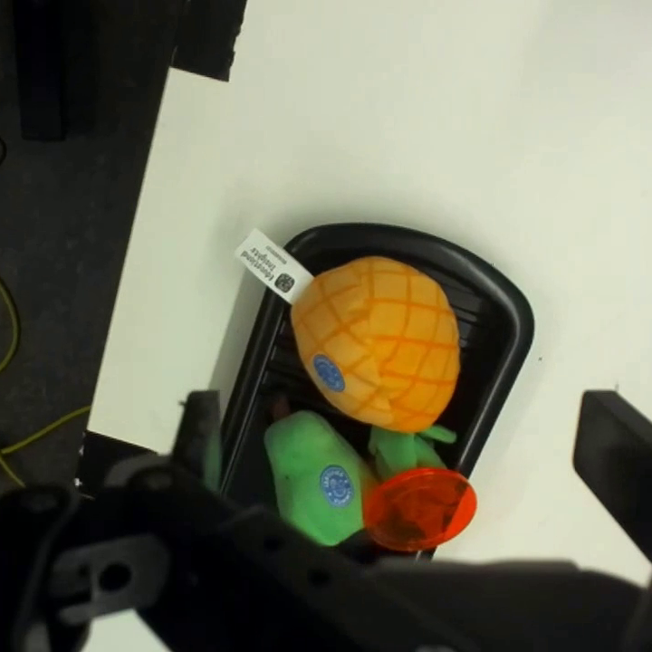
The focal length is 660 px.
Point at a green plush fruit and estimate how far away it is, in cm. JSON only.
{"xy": [315, 475], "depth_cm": 38.1}
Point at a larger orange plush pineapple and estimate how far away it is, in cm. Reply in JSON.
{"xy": [382, 344], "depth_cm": 31.6}
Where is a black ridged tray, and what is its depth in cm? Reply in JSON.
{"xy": [512, 317], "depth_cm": 37.2}
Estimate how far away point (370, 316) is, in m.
0.316
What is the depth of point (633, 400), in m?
0.414
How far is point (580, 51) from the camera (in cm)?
35.5
